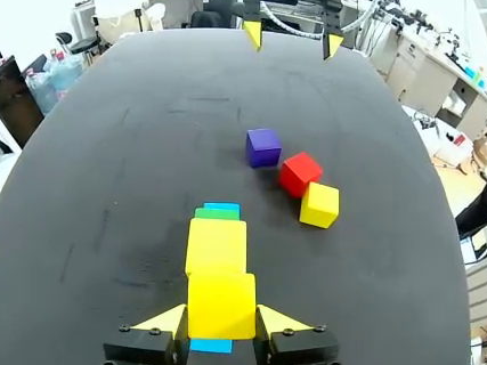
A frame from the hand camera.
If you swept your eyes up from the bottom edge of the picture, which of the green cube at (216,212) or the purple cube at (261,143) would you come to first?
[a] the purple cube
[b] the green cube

b

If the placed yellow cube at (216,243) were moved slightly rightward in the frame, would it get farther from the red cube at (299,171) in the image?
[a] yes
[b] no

b

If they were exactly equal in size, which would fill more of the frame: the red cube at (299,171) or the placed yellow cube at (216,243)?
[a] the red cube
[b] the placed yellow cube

b

